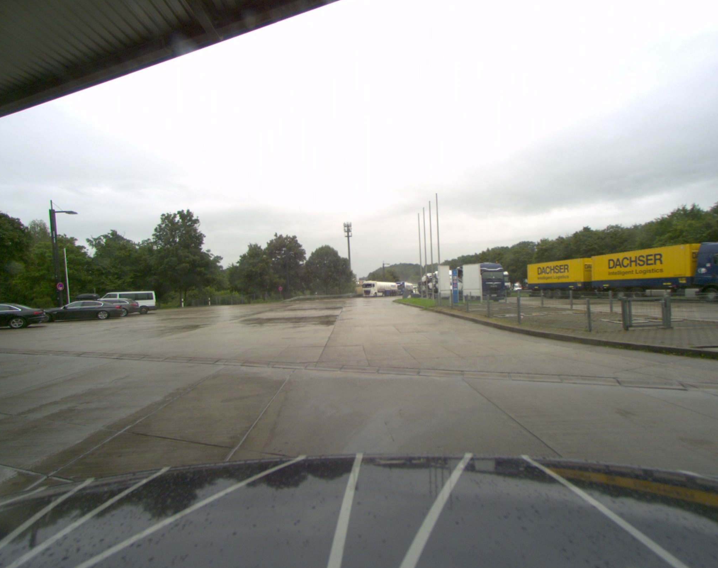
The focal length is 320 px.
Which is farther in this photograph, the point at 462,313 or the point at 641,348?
the point at 462,313

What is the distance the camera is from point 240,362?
754 centimetres

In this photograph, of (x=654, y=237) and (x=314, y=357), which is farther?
(x=654, y=237)

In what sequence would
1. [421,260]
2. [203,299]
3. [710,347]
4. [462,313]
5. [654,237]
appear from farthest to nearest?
[203,299] → [654,237] → [421,260] → [462,313] → [710,347]

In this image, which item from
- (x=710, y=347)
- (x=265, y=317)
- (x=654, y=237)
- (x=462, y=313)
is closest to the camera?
(x=710, y=347)

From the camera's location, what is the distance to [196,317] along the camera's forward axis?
22558 mm

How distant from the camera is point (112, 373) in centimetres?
710

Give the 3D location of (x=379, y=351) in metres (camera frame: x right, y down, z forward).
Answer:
(0.55, 1.80, 8.49)

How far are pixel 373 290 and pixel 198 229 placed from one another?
36.1m

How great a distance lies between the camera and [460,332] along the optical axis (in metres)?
11.5

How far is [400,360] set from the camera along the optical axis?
7.33 metres

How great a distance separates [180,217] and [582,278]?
48366mm

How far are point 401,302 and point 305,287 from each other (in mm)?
30401

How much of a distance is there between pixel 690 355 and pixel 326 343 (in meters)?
8.41

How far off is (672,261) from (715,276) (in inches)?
104

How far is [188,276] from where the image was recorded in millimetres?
43178

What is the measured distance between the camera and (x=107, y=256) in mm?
39625

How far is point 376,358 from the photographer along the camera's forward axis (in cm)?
759

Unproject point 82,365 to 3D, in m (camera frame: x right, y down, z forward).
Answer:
(-6.95, 2.04, 8.08)

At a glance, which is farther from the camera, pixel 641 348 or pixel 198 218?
pixel 198 218

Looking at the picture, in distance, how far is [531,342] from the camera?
9364 mm

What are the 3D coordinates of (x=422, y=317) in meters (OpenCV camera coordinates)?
(3.44, 1.83, 17.48)

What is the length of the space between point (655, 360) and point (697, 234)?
44321mm
